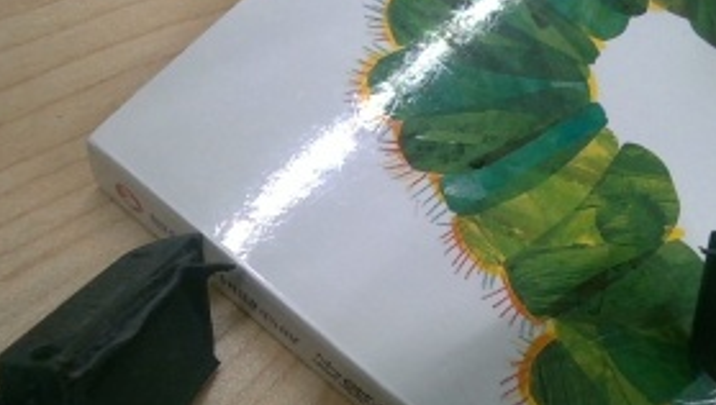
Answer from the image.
> Is the spot at x=219, y=14 at less than 2.6 in from the camera? Yes or no?
No.
> What distance is the spot at x=186, y=165 from the camera at, in inches?
3.8
> Estimate depth: the spot at x=501, y=1. Answer in inches.
4.3
